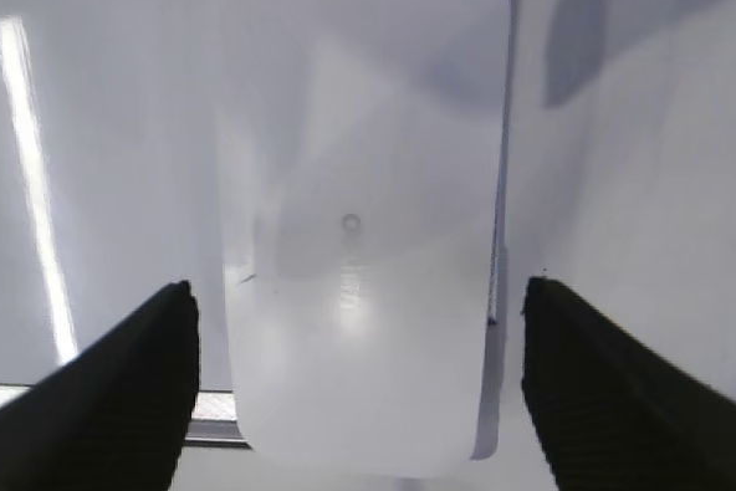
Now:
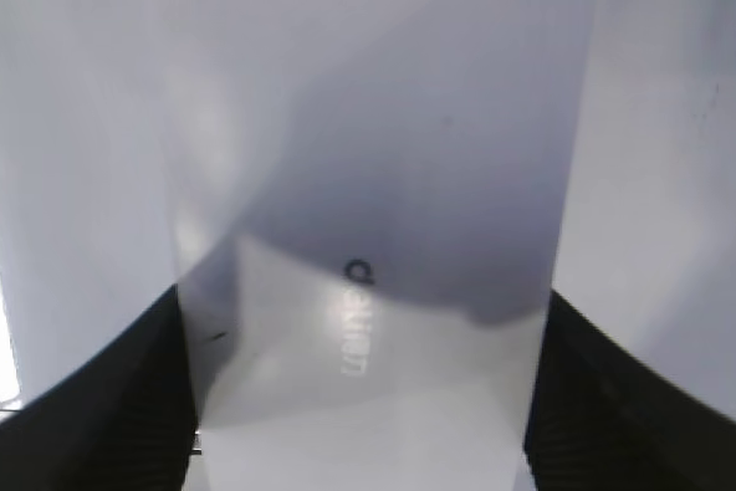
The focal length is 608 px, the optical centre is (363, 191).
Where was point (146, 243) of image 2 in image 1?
[81, 167]
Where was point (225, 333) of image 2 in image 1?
moved
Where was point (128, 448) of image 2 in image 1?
on the gripper
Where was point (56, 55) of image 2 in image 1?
out of view
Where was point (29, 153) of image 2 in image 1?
out of view
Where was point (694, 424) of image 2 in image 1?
on the gripper
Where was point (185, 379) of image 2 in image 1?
on the gripper
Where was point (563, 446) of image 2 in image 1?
on the gripper
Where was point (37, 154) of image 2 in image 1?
out of view
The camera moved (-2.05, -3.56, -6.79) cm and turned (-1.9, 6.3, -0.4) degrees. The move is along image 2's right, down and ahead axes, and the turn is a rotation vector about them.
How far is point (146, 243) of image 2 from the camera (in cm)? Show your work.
Same point in image 1: (81, 167)
Lens distortion: small
Corrected for the turn = (81, 167) rotated by (1.9, -6.3, 0.4) degrees = (-5, 142)
Parallax in x = -5 − 146 = -151 px
Pixels from centre = -5 − 363 = -368 px
Depth = (focal length × move right − pixels from centre × move ahead) ÷ parallax = (608 × (-2.05) − (-368) × (-6.79)) ÷ (-151) = (-1246.4 − 2498.72) ÷ (-151) = -3745.12 ÷ (-151) = 24.8 cm
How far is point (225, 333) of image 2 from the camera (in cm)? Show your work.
Same point in image 1: it moved, so can't triangulate
Estimated depth ≈ 10.5 cm
